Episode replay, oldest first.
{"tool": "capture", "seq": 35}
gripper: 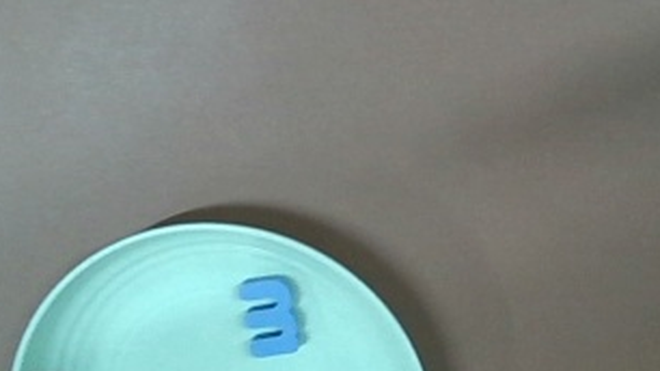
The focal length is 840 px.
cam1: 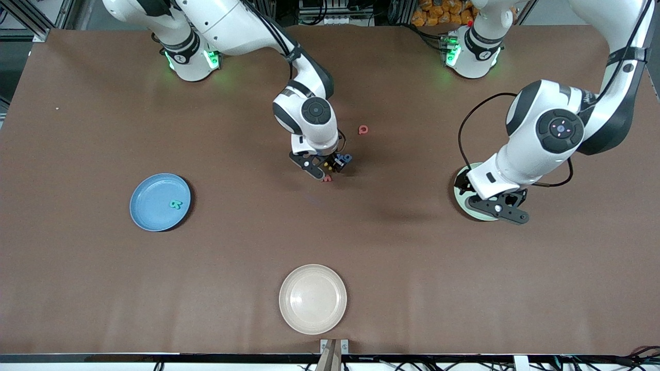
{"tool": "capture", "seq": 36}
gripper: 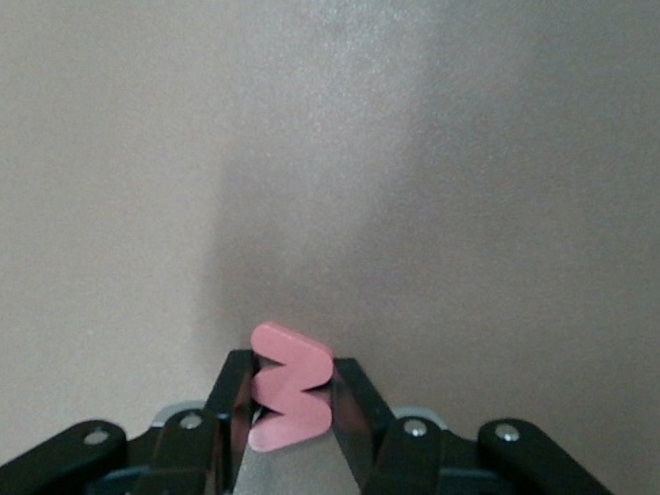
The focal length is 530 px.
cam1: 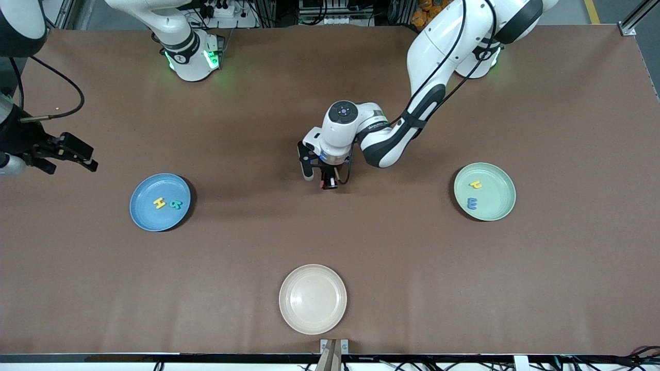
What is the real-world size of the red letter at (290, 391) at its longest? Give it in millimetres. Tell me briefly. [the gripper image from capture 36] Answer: Roughly 32 millimetres at its longest.
